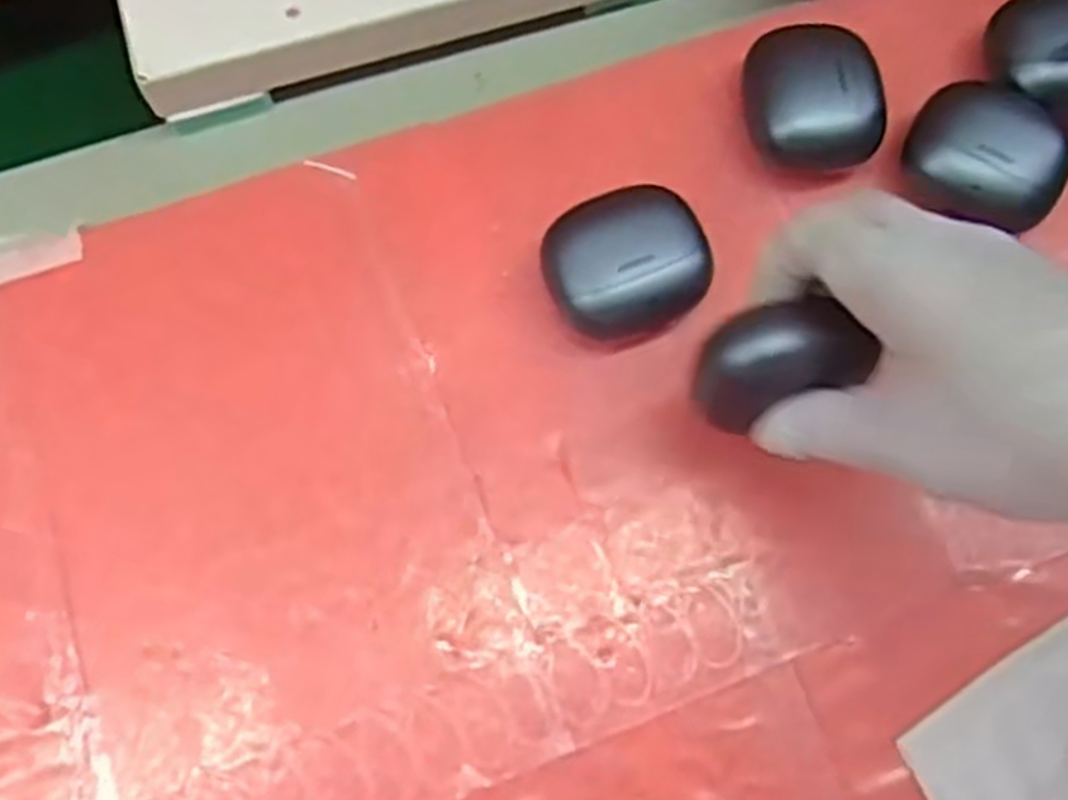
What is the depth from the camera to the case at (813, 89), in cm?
39.9
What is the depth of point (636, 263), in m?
0.363
